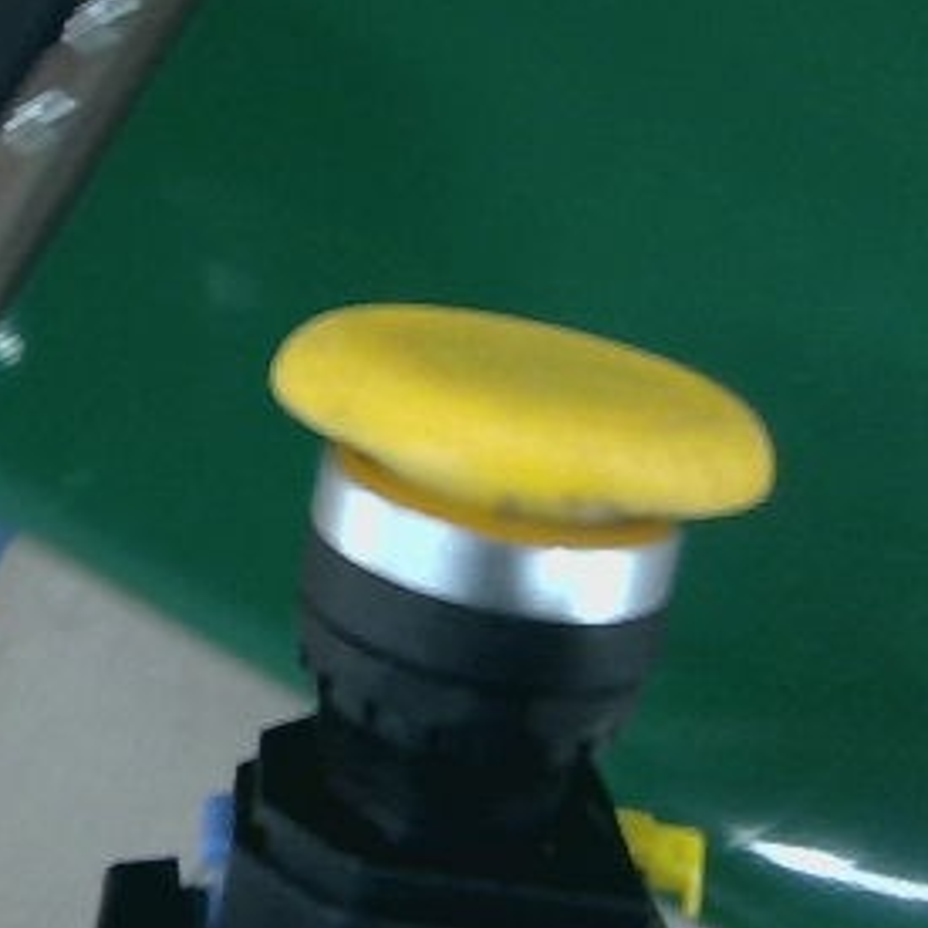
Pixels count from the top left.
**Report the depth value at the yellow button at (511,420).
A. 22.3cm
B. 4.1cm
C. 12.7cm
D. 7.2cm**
C.

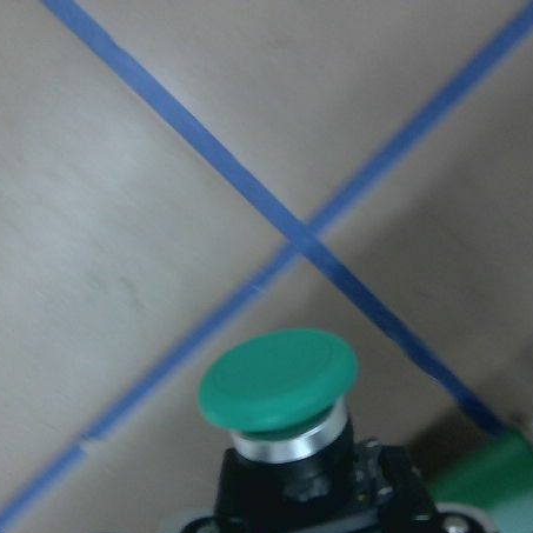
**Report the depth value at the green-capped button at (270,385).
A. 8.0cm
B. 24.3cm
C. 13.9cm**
C.

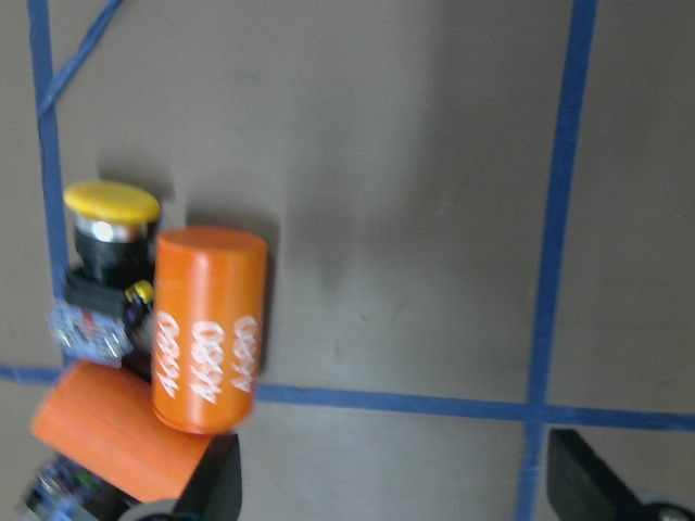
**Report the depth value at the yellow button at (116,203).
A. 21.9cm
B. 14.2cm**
A.

